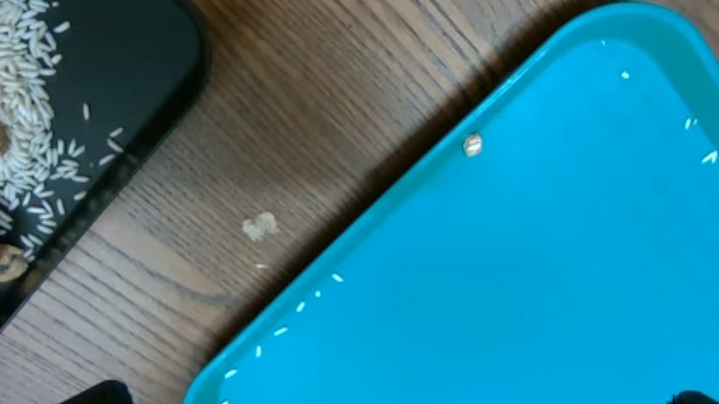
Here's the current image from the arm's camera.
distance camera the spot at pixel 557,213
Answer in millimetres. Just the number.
258

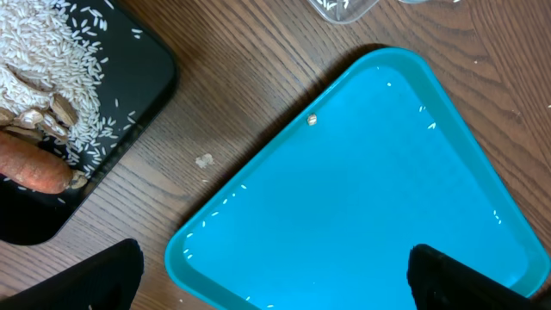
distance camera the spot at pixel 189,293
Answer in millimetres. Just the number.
298

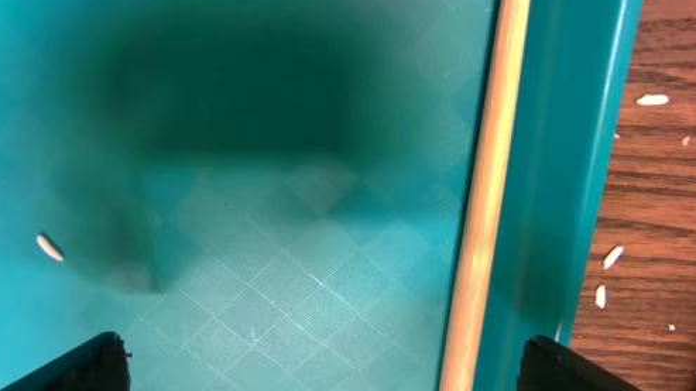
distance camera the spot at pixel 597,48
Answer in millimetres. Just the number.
92

